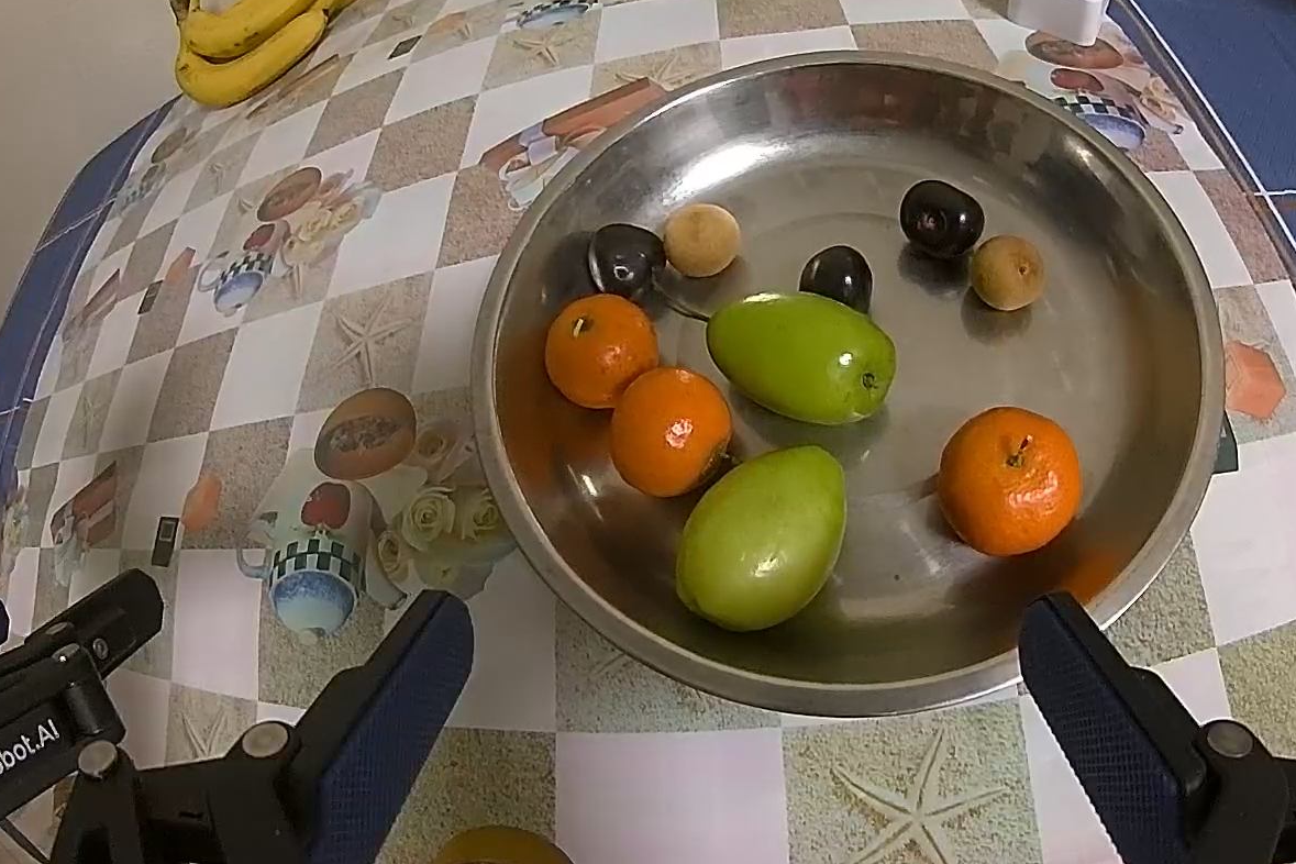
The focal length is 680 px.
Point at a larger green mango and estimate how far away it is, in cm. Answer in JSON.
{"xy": [808, 358], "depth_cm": 18.4}
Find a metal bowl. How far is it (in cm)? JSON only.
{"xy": [813, 145], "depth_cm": 25.5}
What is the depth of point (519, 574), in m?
0.203
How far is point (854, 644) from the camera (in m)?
0.170
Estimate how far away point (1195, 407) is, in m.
0.160
